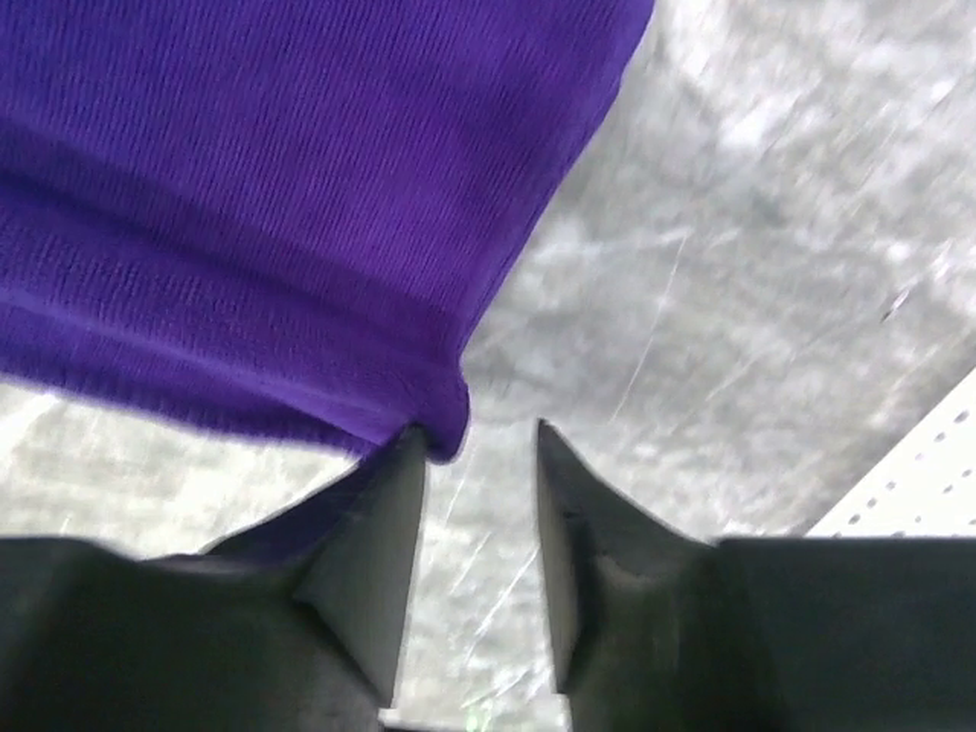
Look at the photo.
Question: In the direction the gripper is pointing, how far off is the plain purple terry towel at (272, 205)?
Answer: Approximately 3.6 centimetres.

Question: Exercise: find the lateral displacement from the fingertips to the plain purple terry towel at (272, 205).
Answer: Around 4.8 centimetres left.

